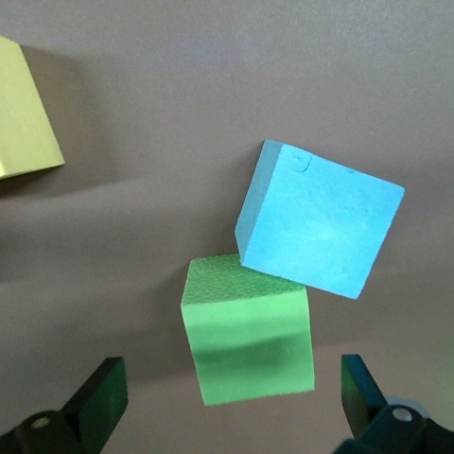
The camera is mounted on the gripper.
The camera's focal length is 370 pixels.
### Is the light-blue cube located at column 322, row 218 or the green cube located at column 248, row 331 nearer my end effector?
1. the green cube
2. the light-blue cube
1. the green cube

